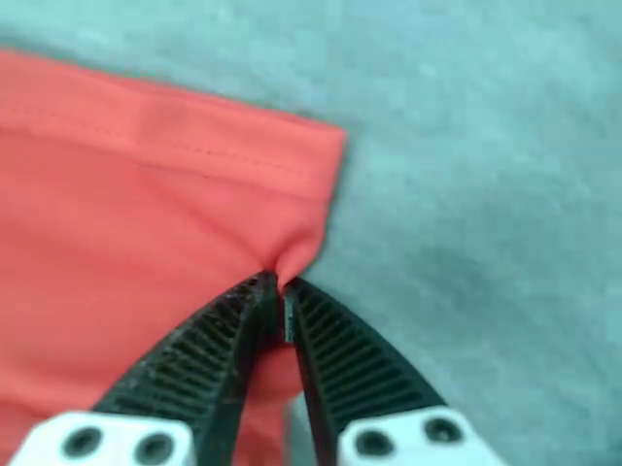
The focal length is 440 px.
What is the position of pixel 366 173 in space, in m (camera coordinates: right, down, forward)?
(0.015, -0.013, 0.108)

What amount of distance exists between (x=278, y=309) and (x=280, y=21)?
71 millimetres

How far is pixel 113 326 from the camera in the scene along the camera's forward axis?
0.123 metres

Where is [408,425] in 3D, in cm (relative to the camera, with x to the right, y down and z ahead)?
(1.8, 3.4, 7.6)

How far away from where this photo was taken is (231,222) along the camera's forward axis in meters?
0.112

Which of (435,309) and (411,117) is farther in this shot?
(435,309)

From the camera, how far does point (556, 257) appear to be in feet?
0.381

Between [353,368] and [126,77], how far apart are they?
0.268 feet

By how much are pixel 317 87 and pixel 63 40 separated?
0.057 meters

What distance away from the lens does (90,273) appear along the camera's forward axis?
0.387ft

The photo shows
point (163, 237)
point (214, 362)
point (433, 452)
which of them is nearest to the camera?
point (433, 452)

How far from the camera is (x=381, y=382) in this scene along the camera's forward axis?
90 mm

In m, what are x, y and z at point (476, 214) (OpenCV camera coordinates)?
(0.043, -0.004, 0.112)

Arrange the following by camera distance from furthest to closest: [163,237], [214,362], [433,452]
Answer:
[163,237] > [214,362] > [433,452]

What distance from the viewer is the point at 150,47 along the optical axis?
98 millimetres

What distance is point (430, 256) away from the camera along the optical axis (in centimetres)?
11.7

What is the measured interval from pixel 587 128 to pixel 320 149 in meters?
0.062

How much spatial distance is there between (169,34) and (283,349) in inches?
3.34

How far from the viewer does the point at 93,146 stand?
0.105 meters

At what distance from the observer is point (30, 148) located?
10.6 cm

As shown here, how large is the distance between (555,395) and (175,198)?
0.412ft

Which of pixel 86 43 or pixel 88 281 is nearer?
pixel 86 43

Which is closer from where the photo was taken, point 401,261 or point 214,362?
point 214,362
